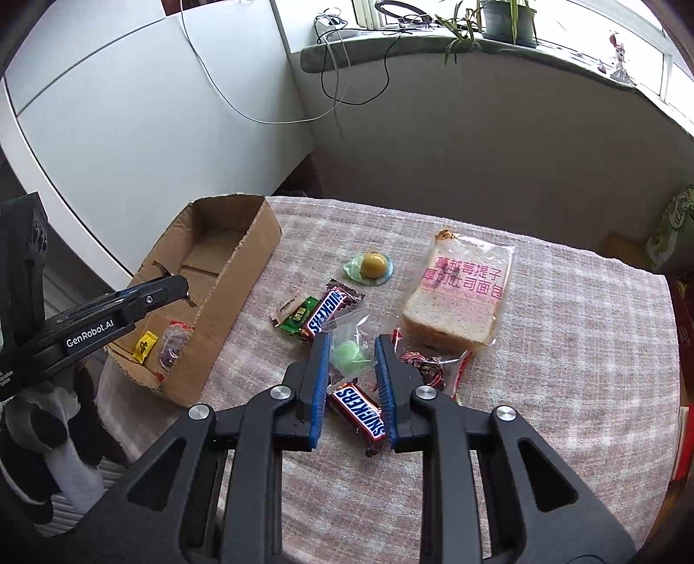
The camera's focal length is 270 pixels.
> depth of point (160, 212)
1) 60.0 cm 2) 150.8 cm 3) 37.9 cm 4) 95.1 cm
3)
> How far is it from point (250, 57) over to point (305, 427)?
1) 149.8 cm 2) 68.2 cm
2)
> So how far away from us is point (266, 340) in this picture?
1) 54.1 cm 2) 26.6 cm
2)
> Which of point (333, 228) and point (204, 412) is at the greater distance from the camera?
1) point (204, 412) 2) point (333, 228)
2)
